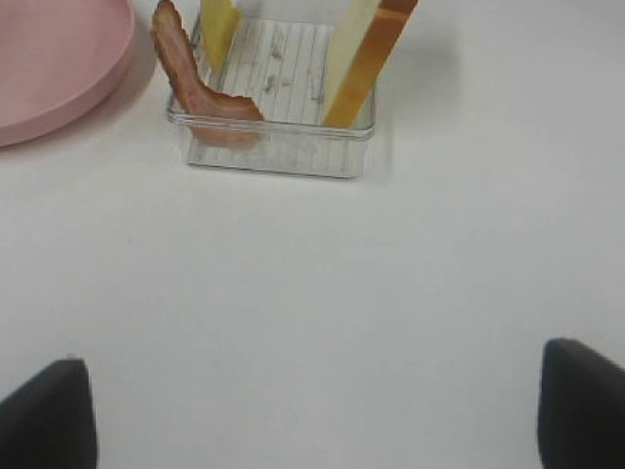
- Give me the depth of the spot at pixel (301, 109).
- Approximately 0.510 meters.
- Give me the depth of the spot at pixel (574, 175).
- Approximately 0.477 meters.
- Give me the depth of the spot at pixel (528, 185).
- Approximately 0.469 meters.
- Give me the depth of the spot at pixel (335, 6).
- Approximately 0.564 meters.
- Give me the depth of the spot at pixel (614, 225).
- Approximately 0.451 meters.
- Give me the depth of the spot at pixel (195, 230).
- Approximately 0.440 meters.
